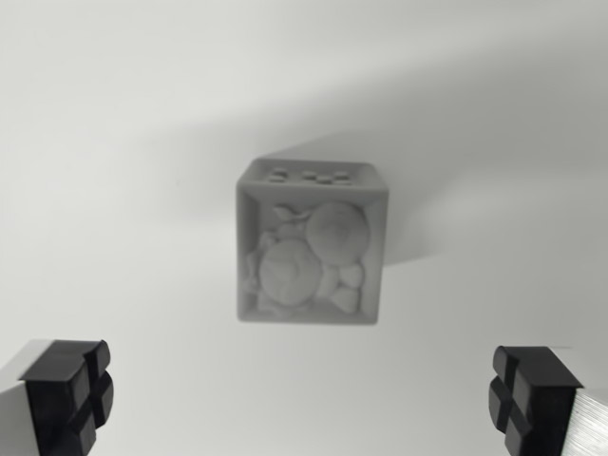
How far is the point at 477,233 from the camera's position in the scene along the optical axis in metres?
0.228

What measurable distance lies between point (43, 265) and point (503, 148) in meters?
0.222

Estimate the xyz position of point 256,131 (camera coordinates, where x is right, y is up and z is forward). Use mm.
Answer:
(-25, 44, 215)

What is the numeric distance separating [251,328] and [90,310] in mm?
80

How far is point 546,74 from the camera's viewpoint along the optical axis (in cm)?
20.8

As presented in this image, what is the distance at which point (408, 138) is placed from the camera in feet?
0.707

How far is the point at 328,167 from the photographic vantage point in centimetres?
21.4

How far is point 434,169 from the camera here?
0.219 meters

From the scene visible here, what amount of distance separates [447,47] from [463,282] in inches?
4.27

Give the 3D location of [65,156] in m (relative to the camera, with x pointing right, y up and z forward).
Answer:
(-0.111, 0.033, 0.218)

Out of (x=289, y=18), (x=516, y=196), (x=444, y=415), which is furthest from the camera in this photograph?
(x=444, y=415)

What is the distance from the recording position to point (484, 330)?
24.3 cm

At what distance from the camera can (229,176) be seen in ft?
0.723

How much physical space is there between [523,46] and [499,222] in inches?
3.05

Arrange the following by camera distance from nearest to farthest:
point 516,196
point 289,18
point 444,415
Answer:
point 289,18
point 516,196
point 444,415

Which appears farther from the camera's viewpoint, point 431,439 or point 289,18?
point 431,439

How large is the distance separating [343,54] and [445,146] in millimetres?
61

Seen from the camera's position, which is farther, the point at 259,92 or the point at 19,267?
the point at 19,267

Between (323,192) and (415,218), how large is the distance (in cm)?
7.0

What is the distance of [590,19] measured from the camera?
0.661ft

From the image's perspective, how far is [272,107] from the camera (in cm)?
21.2

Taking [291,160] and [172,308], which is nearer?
[291,160]

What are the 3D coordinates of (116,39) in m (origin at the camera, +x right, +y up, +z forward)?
(-0.082, 0.080, 0.204)
